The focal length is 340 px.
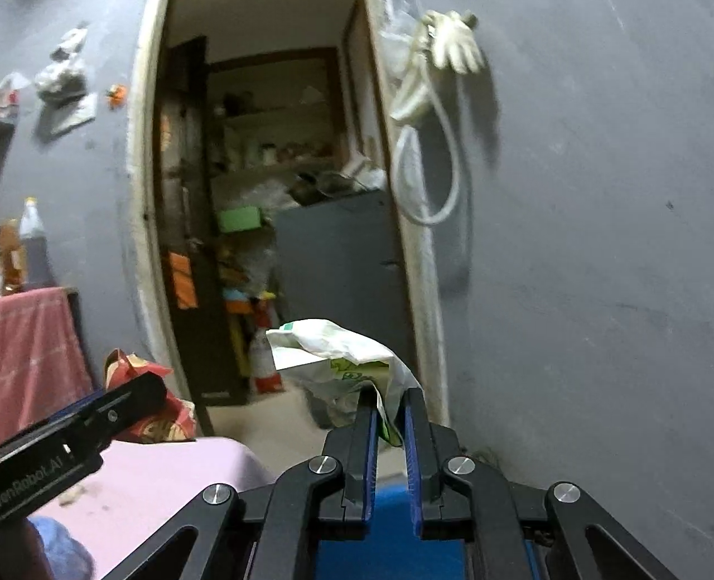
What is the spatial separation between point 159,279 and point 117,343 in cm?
20.8

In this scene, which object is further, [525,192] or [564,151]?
[525,192]

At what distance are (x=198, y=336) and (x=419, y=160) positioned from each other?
1.297m

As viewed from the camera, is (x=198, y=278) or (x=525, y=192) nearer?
(x=525, y=192)

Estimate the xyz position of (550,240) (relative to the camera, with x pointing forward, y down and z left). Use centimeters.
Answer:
(53.7, -9.4, -34.2)

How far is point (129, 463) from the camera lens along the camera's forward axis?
324 millimetres

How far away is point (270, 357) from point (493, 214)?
1351 mm

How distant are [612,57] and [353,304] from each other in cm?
108.1

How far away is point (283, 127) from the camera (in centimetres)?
200.7

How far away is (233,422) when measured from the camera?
4.696ft

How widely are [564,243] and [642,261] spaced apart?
0.169m

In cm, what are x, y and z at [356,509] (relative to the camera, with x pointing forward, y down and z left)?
(6.6, 4.9, 0.1)

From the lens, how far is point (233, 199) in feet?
6.306

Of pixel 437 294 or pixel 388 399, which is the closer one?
pixel 388 399

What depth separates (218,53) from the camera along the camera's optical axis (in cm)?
169.8

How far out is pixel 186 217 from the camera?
1.503 m

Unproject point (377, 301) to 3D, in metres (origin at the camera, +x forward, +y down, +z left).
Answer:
(1.258, 0.042, -0.077)

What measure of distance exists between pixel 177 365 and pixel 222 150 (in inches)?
61.37

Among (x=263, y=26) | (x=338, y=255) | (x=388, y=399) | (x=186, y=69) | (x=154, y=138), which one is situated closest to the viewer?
(x=388, y=399)

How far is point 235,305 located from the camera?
164.5 centimetres

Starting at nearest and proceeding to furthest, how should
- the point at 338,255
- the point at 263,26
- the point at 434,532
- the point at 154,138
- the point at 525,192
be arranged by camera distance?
the point at 434,532 < the point at 525,192 < the point at 154,138 < the point at 338,255 < the point at 263,26

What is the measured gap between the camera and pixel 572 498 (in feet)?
0.182

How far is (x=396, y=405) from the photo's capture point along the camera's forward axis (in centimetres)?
11.2
